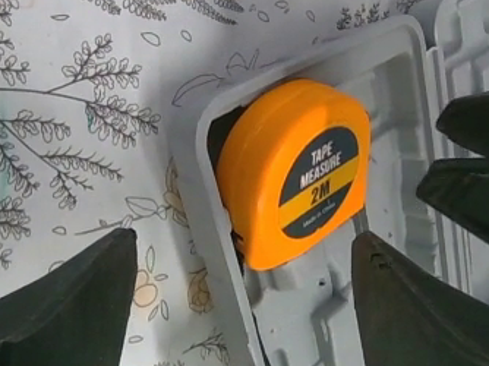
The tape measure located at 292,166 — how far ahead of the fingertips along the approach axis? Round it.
Approx. 0.03m.
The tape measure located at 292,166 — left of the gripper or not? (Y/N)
N.
